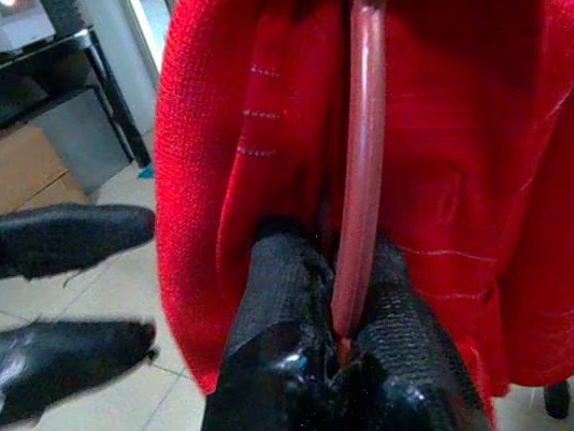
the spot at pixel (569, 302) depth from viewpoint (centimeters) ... 12.8
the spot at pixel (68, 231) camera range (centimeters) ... 17.2
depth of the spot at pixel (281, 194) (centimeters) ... 9.0
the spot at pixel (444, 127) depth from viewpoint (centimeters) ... 8.8
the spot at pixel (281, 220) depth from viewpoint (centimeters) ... 9.1
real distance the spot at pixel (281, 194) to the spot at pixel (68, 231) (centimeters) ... 11.9
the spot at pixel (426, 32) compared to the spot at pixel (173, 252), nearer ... spot at pixel (426, 32)
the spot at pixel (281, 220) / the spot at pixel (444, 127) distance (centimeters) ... 3.9
